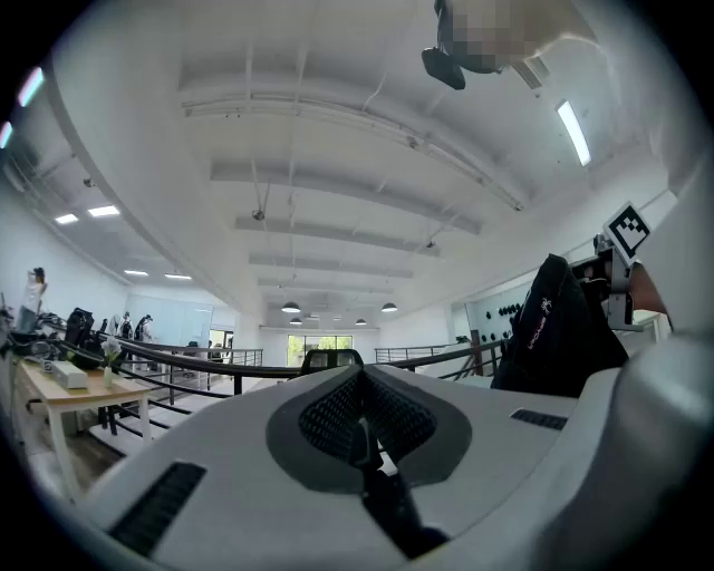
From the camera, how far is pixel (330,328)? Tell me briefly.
The camera sees pixel (330,328) at a depth of 7.33 m.
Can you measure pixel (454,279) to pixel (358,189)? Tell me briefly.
Straight-line distance, pixel (454,279) to pixel (358,189): 3.73 m.
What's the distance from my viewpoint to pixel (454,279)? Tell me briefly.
Measured from the camera, pixel (454,279) is 4.58 m away.
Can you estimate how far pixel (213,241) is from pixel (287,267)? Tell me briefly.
The estimated distance from pixel (213,241) to pixel (287,267) is 2.41 m.
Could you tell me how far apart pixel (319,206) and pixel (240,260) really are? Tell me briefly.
Straight-line distance, pixel (319,206) to pixel (240,260): 2.82 m.
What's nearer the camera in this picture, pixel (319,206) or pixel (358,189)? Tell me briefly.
Weighing pixel (319,206) against pixel (358,189) for camera distance, the nearer is pixel (358,189).
